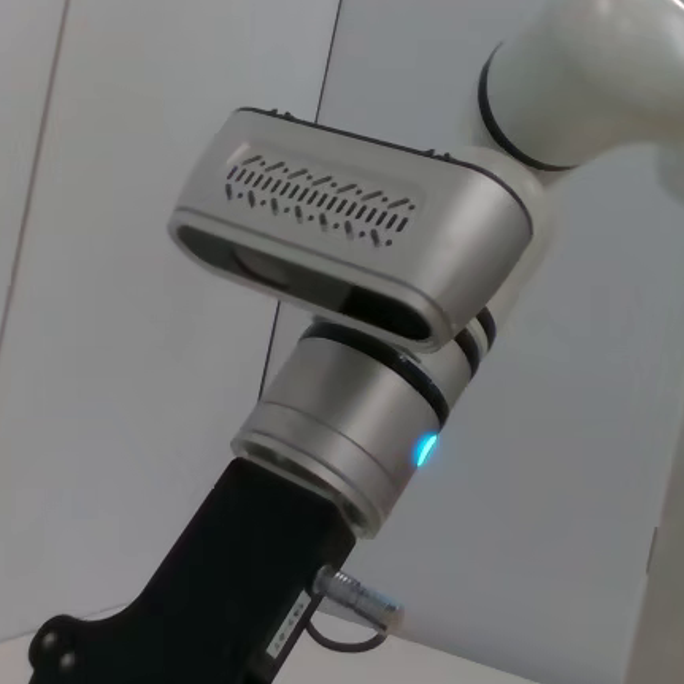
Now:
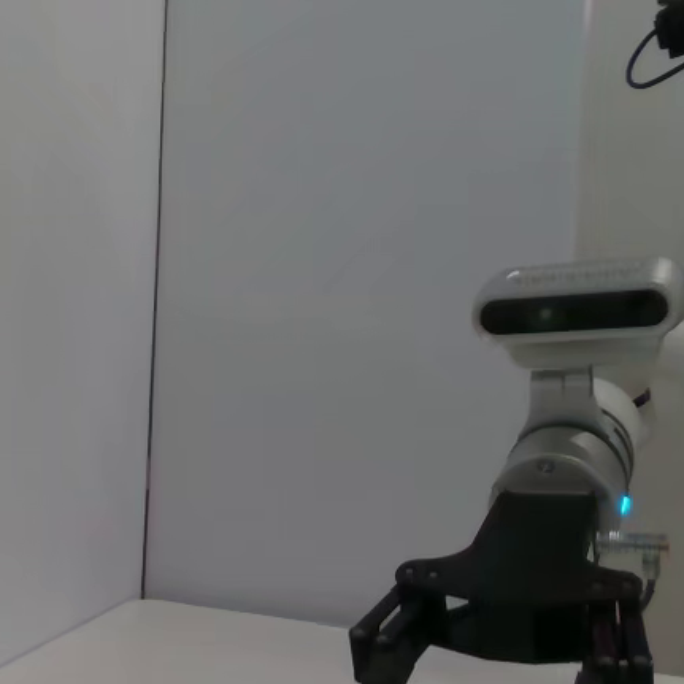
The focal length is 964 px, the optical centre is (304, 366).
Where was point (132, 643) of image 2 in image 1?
hidden
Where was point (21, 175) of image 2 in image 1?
[185, 150]
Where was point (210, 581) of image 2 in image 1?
hidden
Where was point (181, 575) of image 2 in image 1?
hidden
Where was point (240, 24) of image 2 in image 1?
[407, 39]
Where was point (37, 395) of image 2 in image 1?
[163, 362]
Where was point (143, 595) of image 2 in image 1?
hidden
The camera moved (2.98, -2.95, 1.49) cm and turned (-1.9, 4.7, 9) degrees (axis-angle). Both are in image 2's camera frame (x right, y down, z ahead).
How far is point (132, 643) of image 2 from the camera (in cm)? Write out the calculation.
Match in image 1: hidden, so can't triangulate
Depth ≈ 83.0 cm
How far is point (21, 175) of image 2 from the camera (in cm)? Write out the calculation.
Match in image 1: (185, 150)
Lens distortion: small
Corrected for the turn = (185, 150) rotated by (1.9, -4.7, -9) degrees = (67, 141)
Shift in x = 67 − 21 = 46 px
Pixels from centre = 67 − 304 = -237 px
Depth = (focal length × move right − pixels from centre × move ahead) ÷ shift = (964 × 2.98 − (-237) × 1.49) ÷ 46 = (2872.72 − (-353.13)) ÷ 46 = 3225.85 ÷ 46 = 70.1 cm
